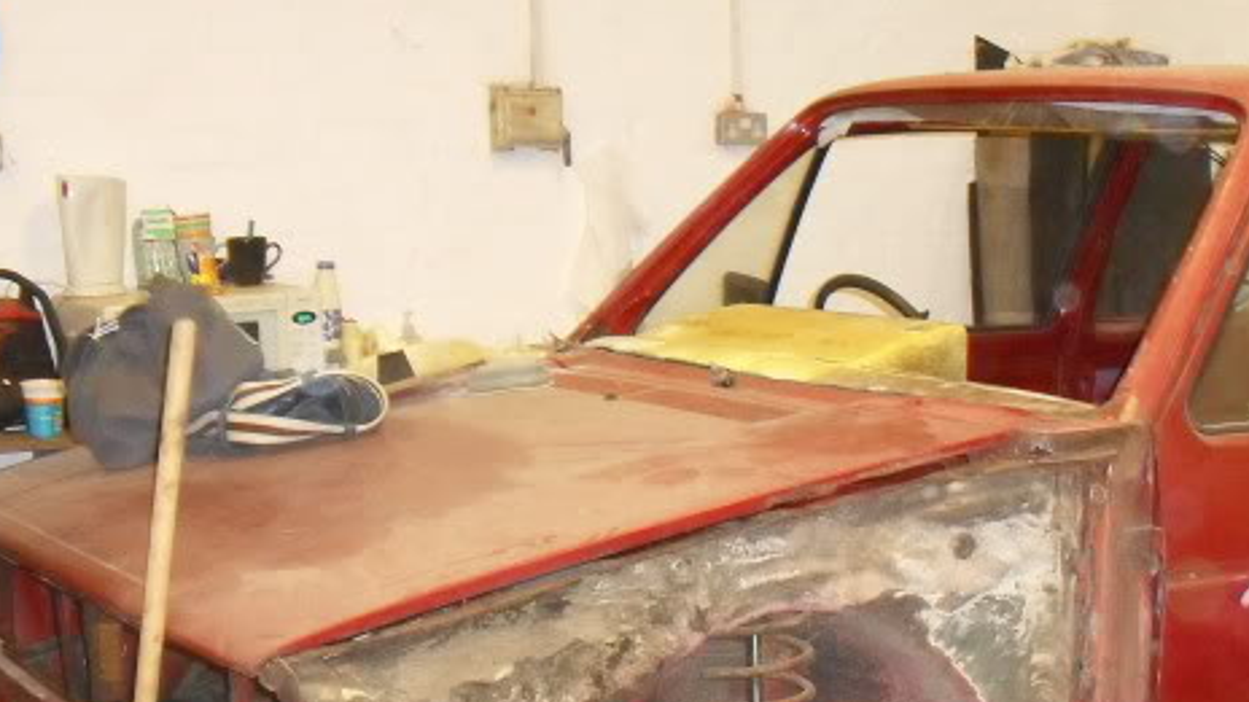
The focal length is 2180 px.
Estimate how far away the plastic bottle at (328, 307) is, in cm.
484.3
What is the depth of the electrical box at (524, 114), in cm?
550.0
